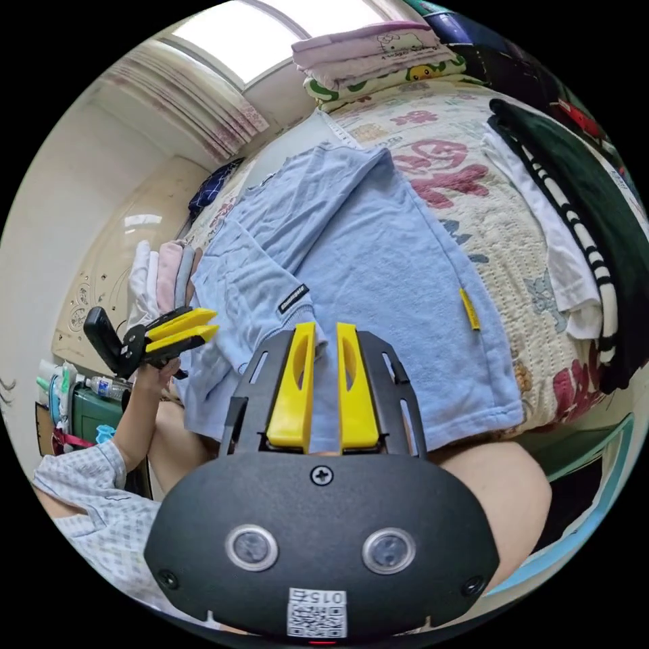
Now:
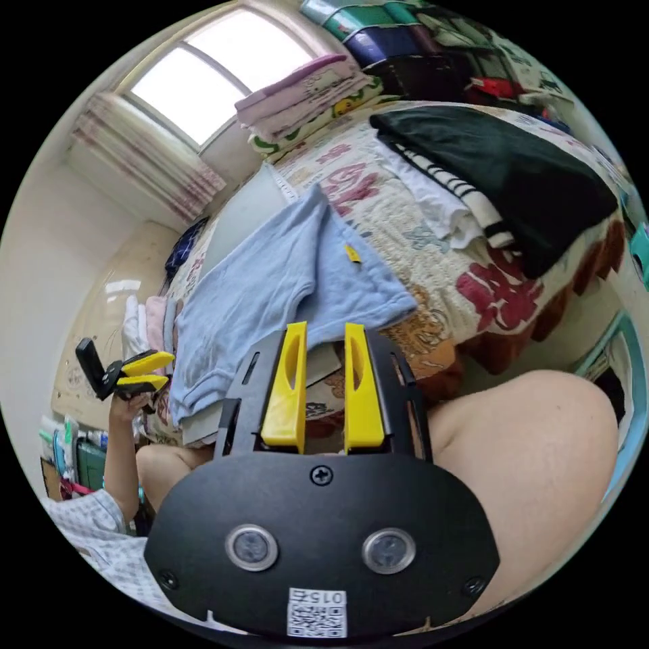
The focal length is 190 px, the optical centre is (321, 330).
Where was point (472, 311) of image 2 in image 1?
[552, 411]
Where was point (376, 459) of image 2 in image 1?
on the gripper
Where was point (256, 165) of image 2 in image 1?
[307, 111]
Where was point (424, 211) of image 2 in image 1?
[551, 262]
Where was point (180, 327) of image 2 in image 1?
[194, 285]
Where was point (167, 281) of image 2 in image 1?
[189, 221]
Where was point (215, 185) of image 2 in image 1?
[256, 126]
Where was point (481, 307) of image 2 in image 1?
[559, 409]
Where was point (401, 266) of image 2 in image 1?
[516, 330]
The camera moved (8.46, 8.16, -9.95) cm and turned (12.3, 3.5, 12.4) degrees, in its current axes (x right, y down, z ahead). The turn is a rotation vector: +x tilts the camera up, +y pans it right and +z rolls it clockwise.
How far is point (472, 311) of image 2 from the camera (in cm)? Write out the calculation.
Same point in image 1: (552, 411)
Lens distortion: too large to triangulate
Depth ≈ 20.4 cm
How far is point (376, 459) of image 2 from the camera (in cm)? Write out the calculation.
Same point in image 1: it moves with the camera, so can't triangulate
Depth ≈ 4.8 cm
